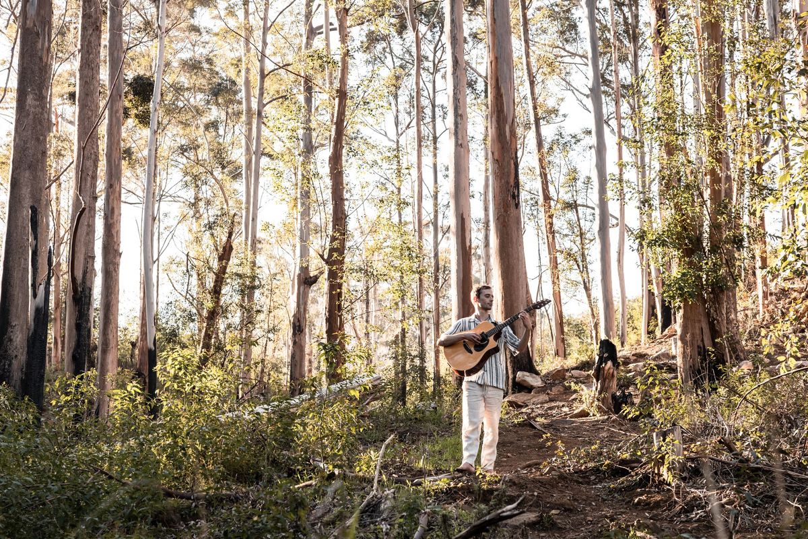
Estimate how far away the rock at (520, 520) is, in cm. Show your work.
Opposite edges: (503, 523), (540, 515)
True size ≈ 25.0 cm
Size in pixels = √((540 − 503)² + (523 − 515)²) = 38 px
Focal length ≈ 660 px
Distance from the camera = focal length × true size ÷ size in pixels = 660 × 25.0 ÷ 38 = 434.2 cm
